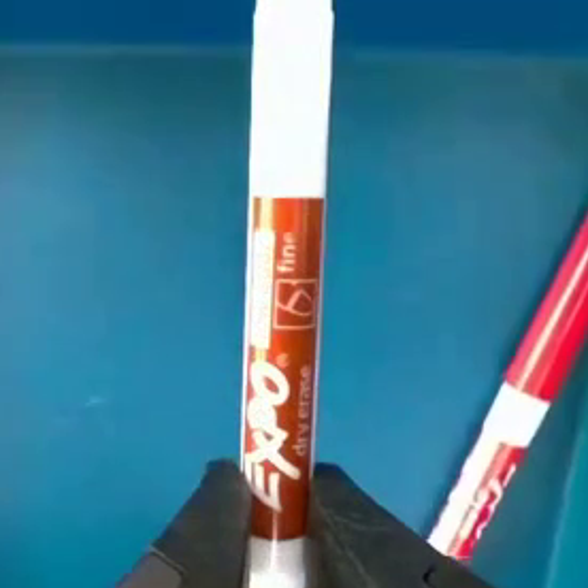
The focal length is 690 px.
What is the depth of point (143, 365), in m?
0.179
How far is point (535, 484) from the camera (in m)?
0.170
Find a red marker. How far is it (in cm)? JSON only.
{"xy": [561, 327], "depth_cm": 15.1}
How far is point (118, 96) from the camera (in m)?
0.161
